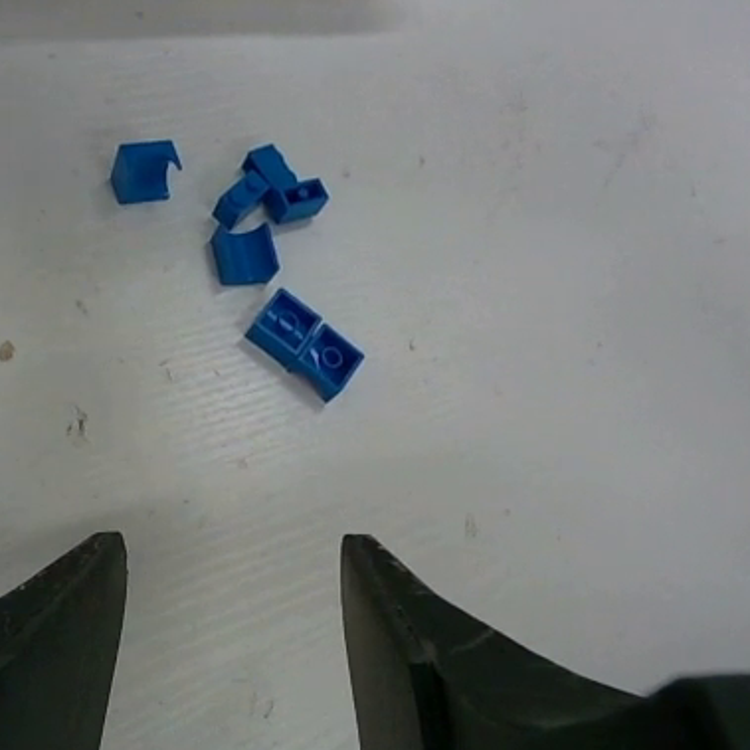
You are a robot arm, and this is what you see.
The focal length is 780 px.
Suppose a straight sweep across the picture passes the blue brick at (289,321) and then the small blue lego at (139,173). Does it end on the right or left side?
Left
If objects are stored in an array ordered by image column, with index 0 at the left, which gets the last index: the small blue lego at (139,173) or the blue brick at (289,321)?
The blue brick
